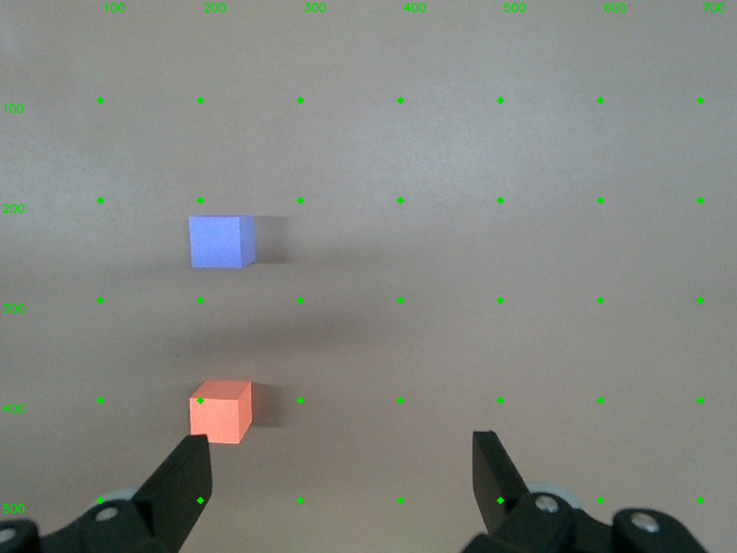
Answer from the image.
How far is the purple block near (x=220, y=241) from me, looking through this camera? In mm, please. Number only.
519
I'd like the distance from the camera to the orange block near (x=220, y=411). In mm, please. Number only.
560
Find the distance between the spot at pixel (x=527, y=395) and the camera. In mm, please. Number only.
615
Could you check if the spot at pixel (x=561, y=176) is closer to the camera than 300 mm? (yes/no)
no
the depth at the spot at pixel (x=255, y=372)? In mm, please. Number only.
616
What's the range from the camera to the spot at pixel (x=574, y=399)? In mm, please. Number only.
615
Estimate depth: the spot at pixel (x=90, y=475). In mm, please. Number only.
652
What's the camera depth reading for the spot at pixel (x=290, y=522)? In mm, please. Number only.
661
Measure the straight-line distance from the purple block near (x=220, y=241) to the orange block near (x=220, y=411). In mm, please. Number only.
216
